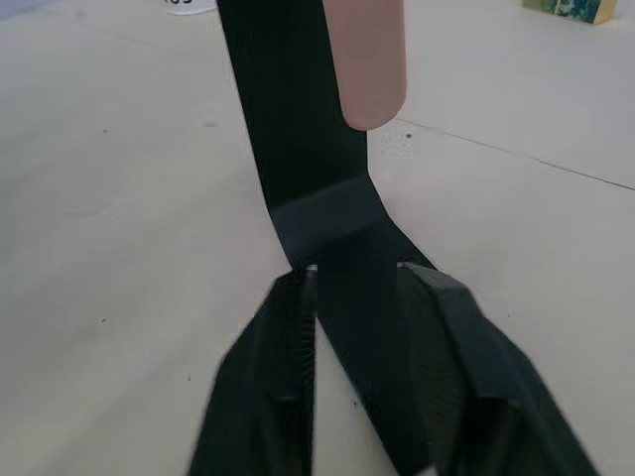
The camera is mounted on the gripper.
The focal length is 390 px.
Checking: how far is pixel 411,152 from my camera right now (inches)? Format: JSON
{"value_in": 8.7}
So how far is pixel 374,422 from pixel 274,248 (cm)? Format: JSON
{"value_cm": 9.0}
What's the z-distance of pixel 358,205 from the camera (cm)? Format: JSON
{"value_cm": 18.1}
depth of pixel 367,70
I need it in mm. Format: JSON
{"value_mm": 105}
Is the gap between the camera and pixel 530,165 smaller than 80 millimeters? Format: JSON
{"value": false}
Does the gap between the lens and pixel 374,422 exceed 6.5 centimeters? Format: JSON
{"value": true}
